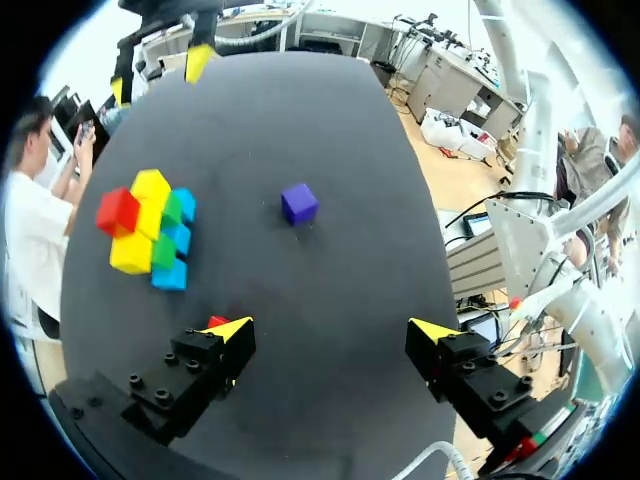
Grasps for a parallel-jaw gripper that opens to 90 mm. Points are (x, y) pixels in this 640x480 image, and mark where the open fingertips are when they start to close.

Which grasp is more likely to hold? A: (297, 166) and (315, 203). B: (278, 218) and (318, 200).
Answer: B

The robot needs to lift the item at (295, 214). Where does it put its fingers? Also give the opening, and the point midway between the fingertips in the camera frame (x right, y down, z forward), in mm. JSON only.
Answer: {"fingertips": [[290, 242], [311, 182]], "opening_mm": 86, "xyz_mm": [-33, -40, 242]}

